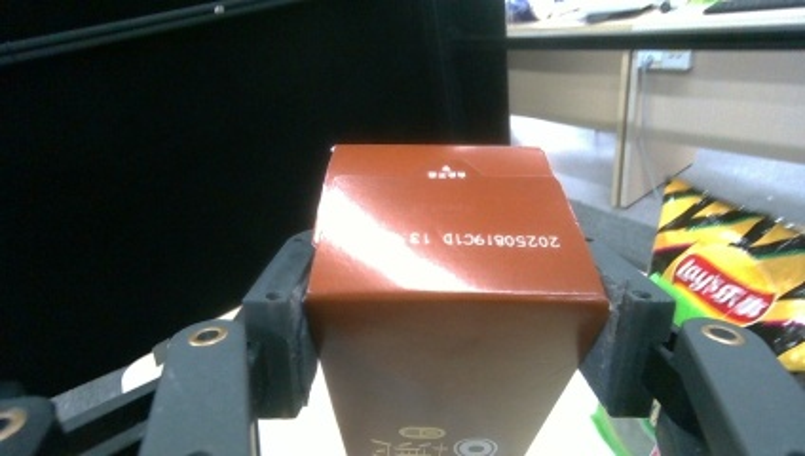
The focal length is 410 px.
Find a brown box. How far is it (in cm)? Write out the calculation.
Location: (456, 304)
Opposite edges: (306, 300), (604, 300)
Apparent size = 604 - 306 = 298 px
Actual size ≈ 5.4 cm
Distance = focal length · actual size / apparent size = 410 · 5.4 / 298 = 7.4 cm
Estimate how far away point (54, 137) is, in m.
0.979
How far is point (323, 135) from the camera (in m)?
1.352
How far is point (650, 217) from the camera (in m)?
1.630
